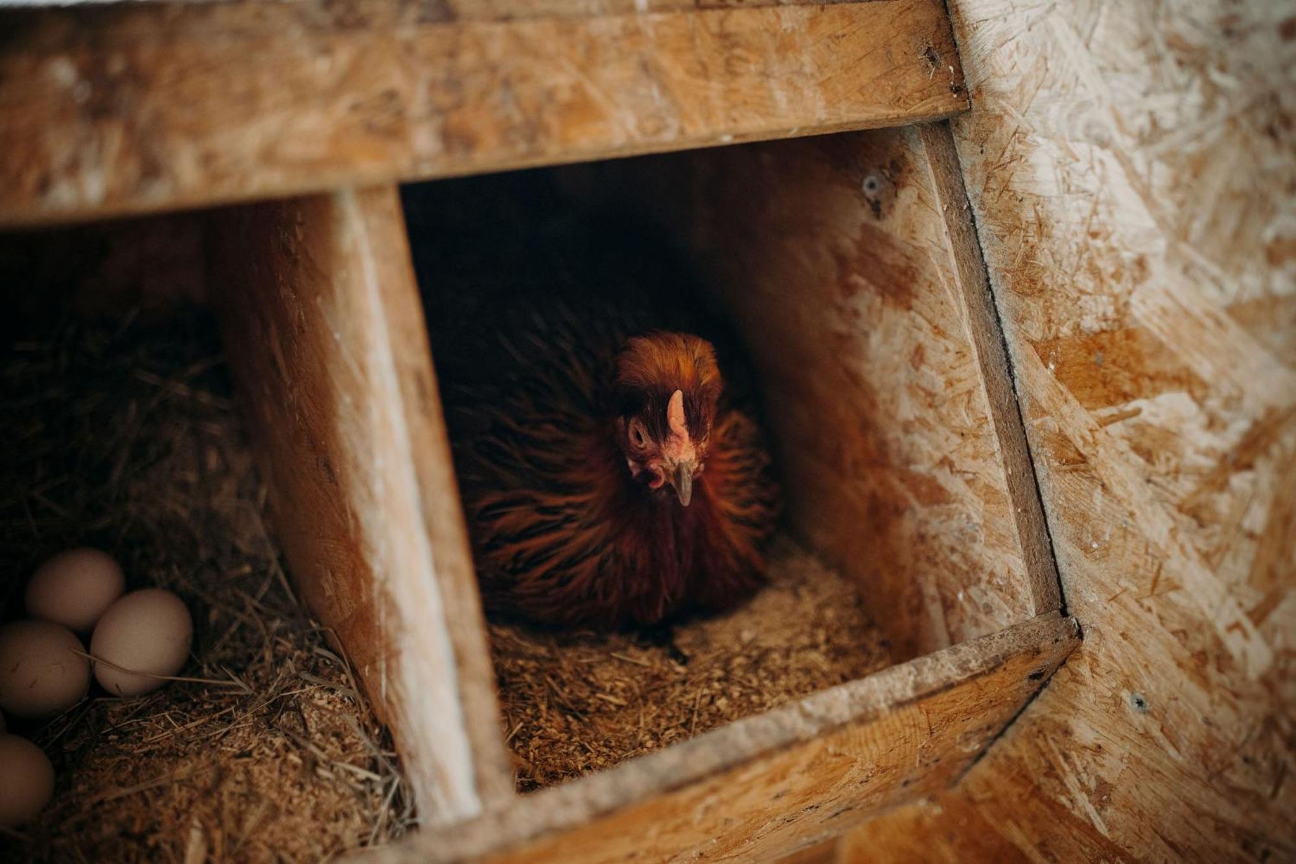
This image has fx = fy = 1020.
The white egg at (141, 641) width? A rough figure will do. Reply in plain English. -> Close to 5 cm.
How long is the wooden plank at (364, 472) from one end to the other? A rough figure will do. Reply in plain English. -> 28 cm end to end.
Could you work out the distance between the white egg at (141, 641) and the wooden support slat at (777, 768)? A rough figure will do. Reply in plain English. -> They're about 34 cm apart.
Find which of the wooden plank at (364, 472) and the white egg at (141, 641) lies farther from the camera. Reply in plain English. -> The white egg is further away.
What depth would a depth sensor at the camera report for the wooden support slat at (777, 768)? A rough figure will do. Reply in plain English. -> Roughly 45 cm.
